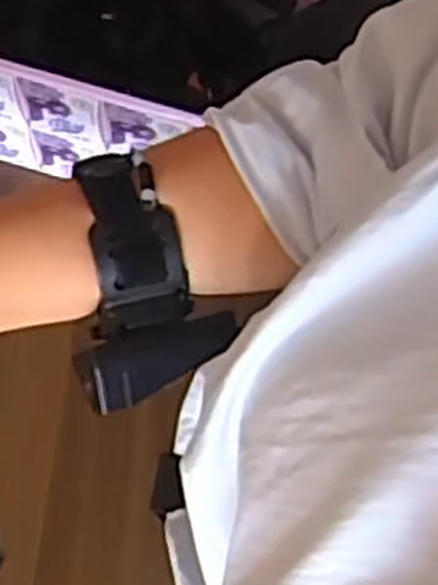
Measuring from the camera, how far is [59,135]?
64.0 centimetres

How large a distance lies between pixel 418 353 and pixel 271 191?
0.520 feet

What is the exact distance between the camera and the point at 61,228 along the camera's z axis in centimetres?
39.1

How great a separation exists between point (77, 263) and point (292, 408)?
135 millimetres

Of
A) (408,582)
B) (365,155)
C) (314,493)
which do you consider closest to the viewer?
(408,582)

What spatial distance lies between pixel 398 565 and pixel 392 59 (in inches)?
7.98

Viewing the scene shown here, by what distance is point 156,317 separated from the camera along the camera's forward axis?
42.0 cm

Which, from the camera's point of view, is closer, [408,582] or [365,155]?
[408,582]

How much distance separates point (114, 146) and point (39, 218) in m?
0.250

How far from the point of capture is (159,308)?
420 mm

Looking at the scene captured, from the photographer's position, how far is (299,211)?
399 mm

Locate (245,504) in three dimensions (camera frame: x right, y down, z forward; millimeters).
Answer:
(7, 64, 304)

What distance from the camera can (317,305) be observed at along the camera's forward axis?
29.1 cm

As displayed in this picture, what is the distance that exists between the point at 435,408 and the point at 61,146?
0.457 metres

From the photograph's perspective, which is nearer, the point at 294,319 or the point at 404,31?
the point at 294,319

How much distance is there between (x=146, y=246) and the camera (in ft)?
1.303

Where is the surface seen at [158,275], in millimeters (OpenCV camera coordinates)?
(-25, -7, 403)

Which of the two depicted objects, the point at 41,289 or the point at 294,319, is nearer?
the point at 294,319

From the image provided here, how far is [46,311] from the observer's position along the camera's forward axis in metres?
0.406

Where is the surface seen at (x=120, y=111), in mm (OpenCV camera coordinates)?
(-59, -108, 580)

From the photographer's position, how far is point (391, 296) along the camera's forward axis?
27.4cm

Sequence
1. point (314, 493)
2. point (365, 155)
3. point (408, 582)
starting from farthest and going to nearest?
point (365, 155), point (314, 493), point (408, 582)

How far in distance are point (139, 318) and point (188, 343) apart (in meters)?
0.025
